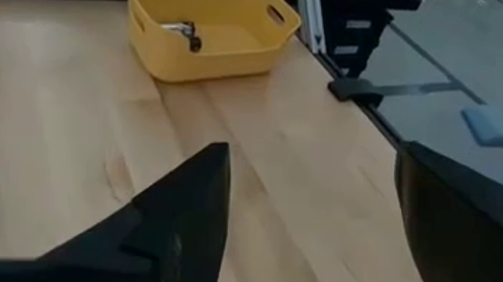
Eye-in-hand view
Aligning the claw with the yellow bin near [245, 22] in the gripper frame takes 3.5 cm to the left and 5.7 cm down.
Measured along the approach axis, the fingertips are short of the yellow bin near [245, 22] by 40.9 cm.
